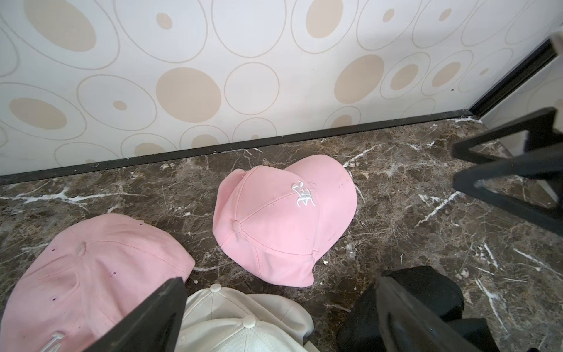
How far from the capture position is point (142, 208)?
34.7 centimetres

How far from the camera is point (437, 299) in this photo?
24.8 cm

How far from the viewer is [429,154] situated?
46.1 centimetres

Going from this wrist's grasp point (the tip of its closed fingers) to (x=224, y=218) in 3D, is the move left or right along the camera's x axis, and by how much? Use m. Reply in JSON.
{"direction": "left", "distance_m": 0.082}

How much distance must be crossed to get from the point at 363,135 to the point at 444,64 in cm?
21.7

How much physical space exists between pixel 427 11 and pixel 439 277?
0.39 m

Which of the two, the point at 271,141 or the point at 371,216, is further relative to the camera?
the point at 271,141

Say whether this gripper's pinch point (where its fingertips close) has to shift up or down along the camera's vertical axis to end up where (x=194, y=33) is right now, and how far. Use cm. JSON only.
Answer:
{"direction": "up", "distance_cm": 23.5}

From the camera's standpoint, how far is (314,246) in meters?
0.31

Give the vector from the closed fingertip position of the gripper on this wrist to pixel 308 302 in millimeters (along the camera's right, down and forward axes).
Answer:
(44, 133, 207)

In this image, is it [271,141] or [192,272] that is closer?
[192,272]

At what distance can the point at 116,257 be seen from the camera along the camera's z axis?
234mm

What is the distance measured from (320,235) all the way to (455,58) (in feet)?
1.52

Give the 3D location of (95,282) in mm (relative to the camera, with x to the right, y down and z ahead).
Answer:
(-204, 111, 218)

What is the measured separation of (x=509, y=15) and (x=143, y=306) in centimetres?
65.7

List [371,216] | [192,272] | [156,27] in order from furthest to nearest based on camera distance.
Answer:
1. [371,216]
2. [192,272]
3. [156,27]

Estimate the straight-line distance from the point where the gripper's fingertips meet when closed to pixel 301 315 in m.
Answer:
0.21

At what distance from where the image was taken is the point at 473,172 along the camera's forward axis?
0.557 feet

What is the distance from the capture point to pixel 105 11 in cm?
23.3

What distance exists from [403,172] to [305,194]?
0.882 feet

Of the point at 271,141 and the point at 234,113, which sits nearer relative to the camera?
the point at 234,113

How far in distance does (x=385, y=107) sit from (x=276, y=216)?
415 millimetres

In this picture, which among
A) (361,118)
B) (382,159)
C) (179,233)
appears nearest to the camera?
(179,233)

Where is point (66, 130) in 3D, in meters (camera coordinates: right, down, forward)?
(-0.366, -0.072, 0.337)

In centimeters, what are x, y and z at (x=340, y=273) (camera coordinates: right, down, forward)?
(10.1, 15.2, 32.5)

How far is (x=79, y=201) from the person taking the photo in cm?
34.3

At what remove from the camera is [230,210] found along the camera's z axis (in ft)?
0.95
